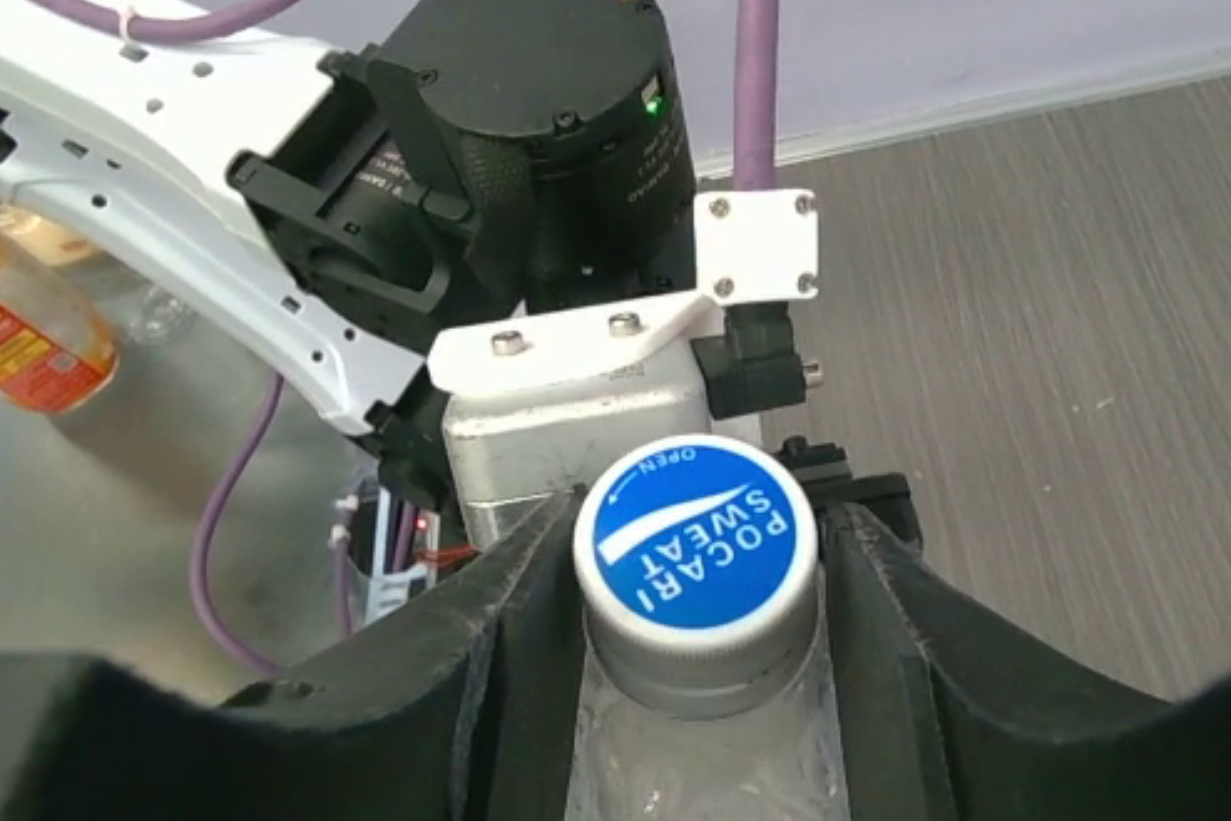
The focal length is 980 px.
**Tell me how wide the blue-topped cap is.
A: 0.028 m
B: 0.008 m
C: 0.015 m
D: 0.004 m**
A: 0.028 m

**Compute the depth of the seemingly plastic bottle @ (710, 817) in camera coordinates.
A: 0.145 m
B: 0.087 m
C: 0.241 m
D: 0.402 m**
A: 0.145 m

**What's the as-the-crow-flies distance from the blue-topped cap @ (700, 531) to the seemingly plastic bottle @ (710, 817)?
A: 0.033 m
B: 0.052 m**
B: 0.052 m

